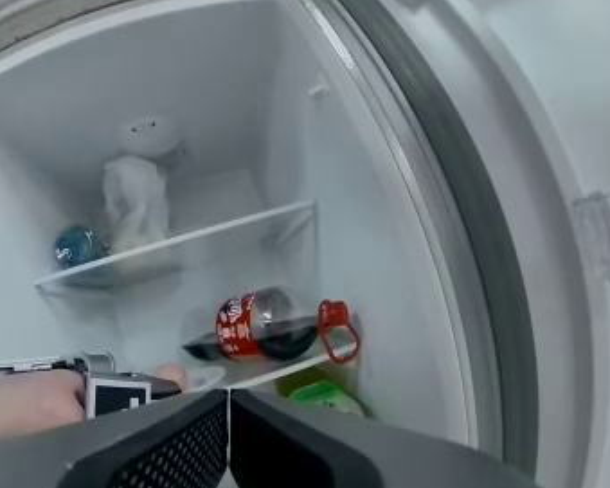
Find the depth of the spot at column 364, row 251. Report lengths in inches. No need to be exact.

12 inches.

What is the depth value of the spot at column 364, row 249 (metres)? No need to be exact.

0.31 metres.

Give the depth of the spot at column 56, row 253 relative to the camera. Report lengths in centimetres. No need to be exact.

27 centimetres.

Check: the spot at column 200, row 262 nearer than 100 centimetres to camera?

Yes.

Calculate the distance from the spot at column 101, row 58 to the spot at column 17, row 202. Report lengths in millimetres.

230 millimetres.

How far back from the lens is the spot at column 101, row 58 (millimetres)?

227 millimetres.

